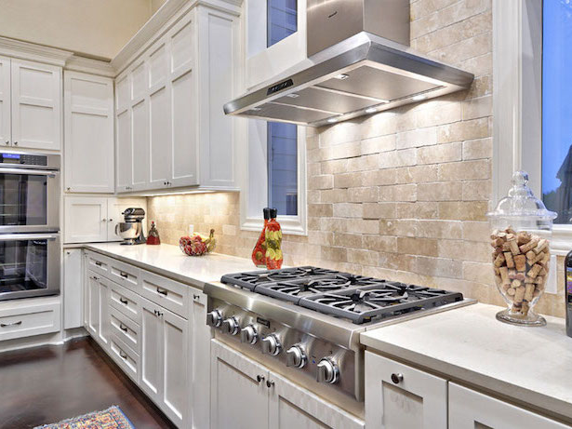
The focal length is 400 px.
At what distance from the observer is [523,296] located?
123cm

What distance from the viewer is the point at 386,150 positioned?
6.20 feet

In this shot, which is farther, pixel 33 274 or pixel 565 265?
pixel 33 274

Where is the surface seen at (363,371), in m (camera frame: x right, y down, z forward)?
(0.22, 0.45, 1.17)

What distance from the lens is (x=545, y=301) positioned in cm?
137

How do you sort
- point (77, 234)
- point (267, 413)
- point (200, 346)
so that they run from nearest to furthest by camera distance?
point (267, 413), point (200, 346), point (77, 234)

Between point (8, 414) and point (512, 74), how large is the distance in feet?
10.7

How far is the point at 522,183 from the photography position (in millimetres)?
1302

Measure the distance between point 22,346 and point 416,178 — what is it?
12.6 ft

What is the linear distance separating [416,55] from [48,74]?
12.1 ft

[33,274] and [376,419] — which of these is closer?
[376,419]

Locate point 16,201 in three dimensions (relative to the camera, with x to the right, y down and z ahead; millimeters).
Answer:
(-2463, -119, 3610)

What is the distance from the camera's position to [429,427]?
3.23 ft

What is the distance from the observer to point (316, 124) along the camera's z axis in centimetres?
223

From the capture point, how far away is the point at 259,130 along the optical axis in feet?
9.39

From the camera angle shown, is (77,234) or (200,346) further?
(77,234)

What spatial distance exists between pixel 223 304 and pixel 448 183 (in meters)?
1.10

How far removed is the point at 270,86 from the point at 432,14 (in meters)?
0.76

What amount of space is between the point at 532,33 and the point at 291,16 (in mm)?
1598

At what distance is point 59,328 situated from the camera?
3.79m

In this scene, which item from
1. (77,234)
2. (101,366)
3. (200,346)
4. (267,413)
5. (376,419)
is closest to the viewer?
(376,419)

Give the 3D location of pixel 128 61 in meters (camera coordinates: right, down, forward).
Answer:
(-1.48, -1.43, 3.73)

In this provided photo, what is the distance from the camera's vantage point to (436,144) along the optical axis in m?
1.68
